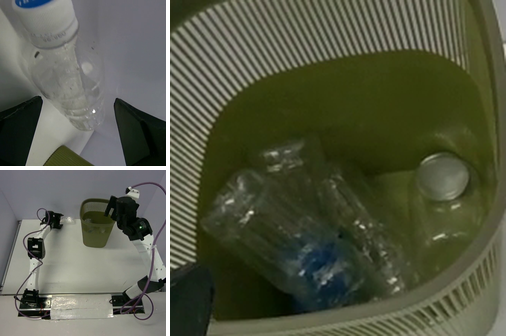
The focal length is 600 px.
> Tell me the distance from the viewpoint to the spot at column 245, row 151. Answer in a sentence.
The spot at column 245, row 151 sits 51.6 cm from the camera.
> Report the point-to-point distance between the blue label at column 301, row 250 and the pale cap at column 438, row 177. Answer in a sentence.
The distance of the blue label at column 301, row 250 from the pale cap at column 438, row 177 is about 16.3 cm.
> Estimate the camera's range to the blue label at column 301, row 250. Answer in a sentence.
In camera coordinates, the blue label at column 301, row 250 has a depth of 50.3 cm.
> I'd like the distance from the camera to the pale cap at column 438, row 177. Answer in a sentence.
Looking through the camera, the pale cap at column 438, row 177 is about 58.3 cm away.
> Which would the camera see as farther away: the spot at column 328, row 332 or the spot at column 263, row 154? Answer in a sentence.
Comparing the spot at column 328, row 332 with the spot at column 263, row 154, the object at greater depth is the spot at column 263, row 154.
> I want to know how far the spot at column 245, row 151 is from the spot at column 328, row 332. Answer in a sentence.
The spot at column 245, row 151 and the spot at column 328, row 332 are 23.9 cm apart.
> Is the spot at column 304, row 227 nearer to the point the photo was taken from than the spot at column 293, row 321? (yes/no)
No.
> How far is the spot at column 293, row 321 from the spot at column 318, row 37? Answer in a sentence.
The vector from the spot at column 293, row 321 to the spot at column 318, row 37 has a length of 24.4 cm.
